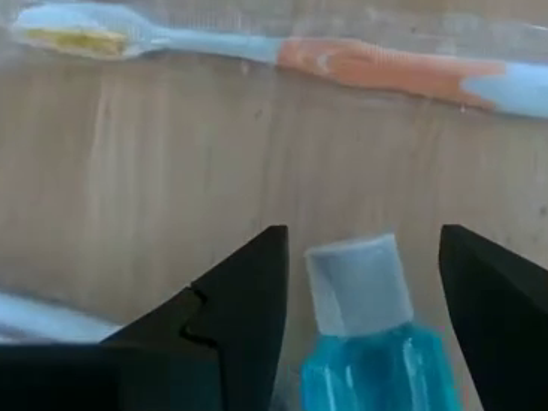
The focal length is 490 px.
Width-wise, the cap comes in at 0.022 meters.
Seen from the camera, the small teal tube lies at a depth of 0.102 meters.
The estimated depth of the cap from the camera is 0.107 meters.
